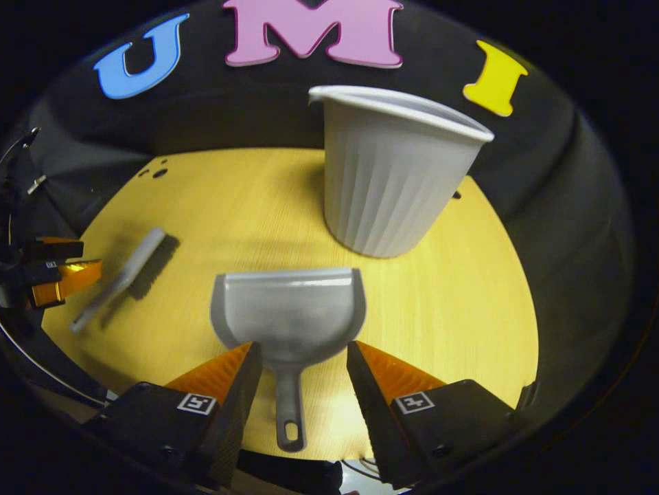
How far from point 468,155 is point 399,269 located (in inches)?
7.88

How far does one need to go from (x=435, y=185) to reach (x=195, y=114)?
56.0 centimetres

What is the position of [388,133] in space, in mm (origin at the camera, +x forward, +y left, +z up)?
(165, -55, 114)

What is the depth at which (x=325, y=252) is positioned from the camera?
1.039ft

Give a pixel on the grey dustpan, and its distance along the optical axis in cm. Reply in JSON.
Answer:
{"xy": [290, 310], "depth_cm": 24.2}

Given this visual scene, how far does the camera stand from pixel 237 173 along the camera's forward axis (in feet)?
1.404

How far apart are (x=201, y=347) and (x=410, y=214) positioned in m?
0.304

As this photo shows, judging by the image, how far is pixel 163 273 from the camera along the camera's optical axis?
0.263 m

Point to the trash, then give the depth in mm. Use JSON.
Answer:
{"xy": [156, 172], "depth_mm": 437}

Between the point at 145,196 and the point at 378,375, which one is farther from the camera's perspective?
the point at 145,196

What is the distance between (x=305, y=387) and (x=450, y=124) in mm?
322

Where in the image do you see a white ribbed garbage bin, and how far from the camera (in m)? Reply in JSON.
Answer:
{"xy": [392, 179], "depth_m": 0.202}

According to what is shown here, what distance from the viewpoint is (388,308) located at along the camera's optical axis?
10.53 inches

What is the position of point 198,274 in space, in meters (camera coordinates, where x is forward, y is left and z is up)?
(0.270, 0.186, -0.044)

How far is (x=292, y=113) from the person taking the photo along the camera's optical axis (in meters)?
0.407

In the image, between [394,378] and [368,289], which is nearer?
[394,378]

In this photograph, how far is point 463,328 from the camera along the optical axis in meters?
0.250

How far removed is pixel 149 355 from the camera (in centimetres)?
18.0

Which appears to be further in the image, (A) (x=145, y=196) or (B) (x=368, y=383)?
(A) (x=145, y=196)

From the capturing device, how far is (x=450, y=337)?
0.241 meters

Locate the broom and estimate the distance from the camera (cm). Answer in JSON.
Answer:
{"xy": [125, 274], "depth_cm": 20.5}
